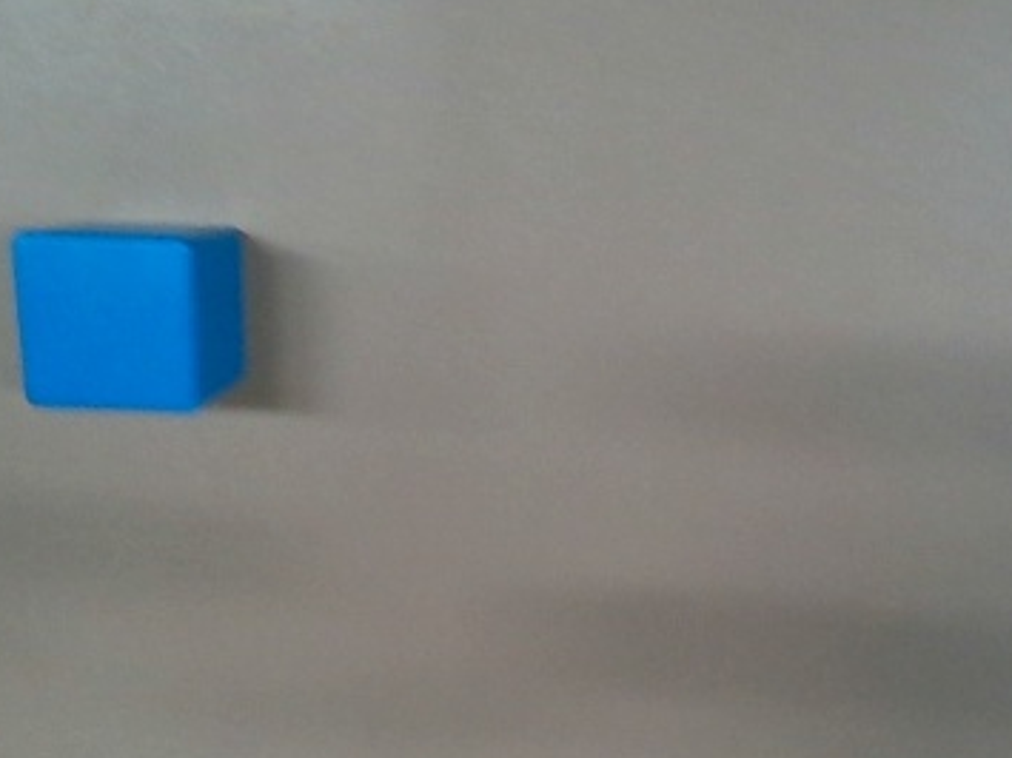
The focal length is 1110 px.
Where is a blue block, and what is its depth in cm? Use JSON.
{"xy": [132, 309], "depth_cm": 30.1}
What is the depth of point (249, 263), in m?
0.345
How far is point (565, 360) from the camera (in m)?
0.354
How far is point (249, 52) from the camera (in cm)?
32.7
